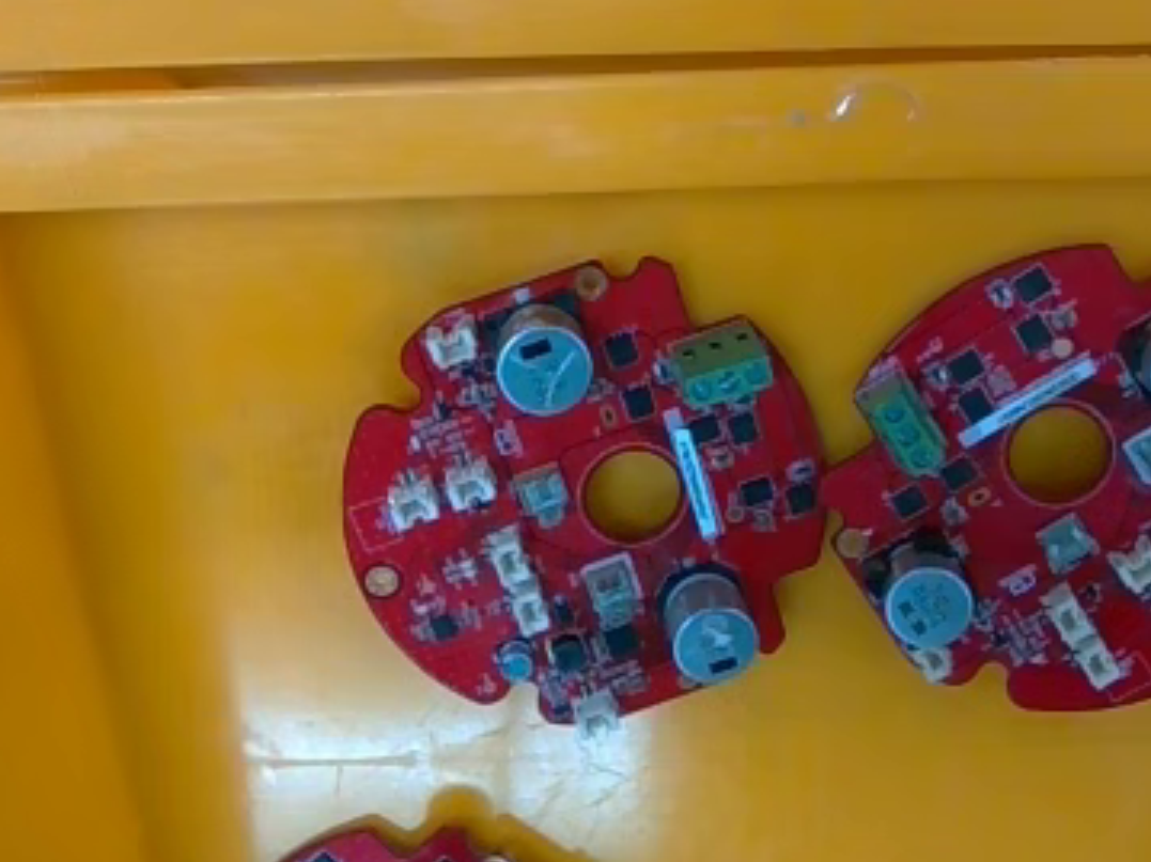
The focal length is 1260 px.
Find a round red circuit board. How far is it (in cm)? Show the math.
Location: (479, 536)
Endpoints: (363, 585), (805, 404)
Span in the image = √((805 − 363)² + (585 − 404)²) = 478 px
Real span ≈ 9.0 cm
Depth = focal length × real span / span in the image = 1260 × 9.0 / 478 = 23.7 cm
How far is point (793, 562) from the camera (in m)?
0.250
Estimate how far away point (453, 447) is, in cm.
23.2
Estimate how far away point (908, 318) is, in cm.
23.6
